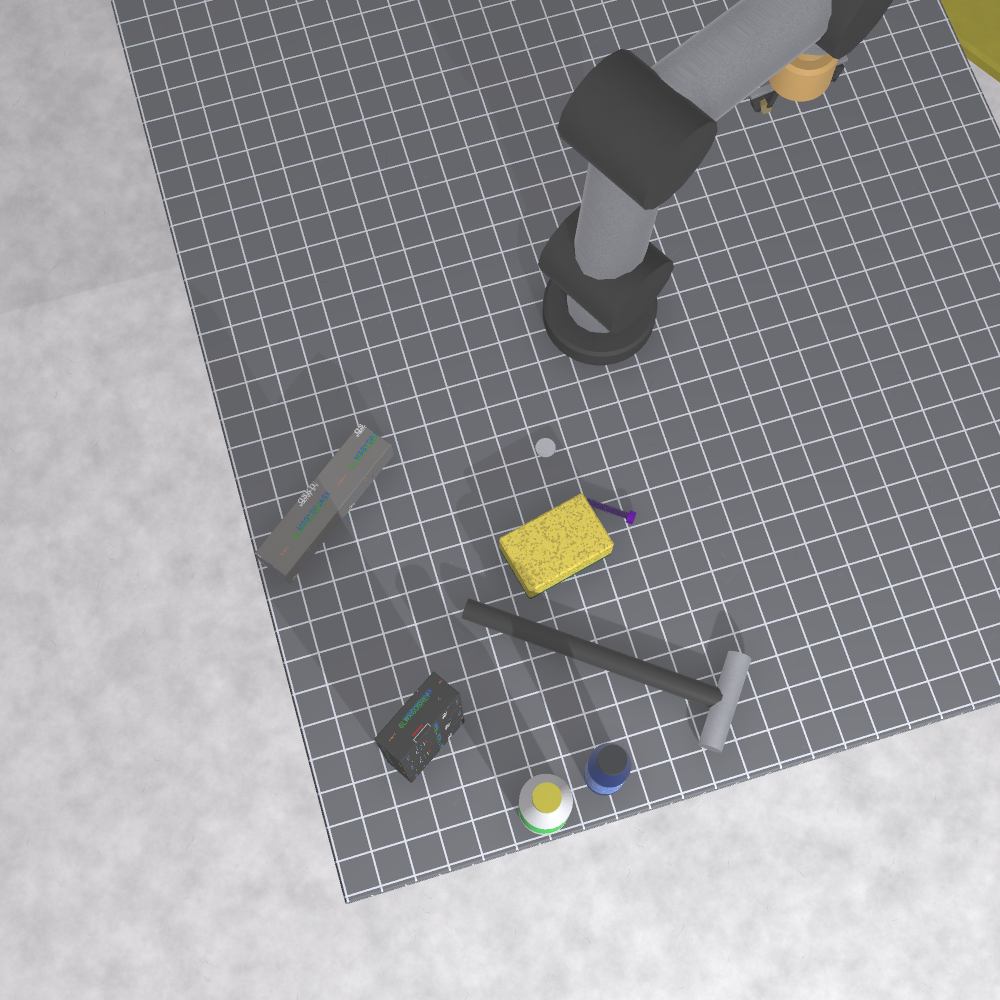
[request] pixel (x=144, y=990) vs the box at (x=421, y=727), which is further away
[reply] pixel (x=144, y=990)
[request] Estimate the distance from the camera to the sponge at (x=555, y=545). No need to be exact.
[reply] 5 feet
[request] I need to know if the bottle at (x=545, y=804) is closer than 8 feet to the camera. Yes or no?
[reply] yes
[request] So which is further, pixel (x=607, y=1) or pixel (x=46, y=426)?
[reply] pixel (x=46, y=426)
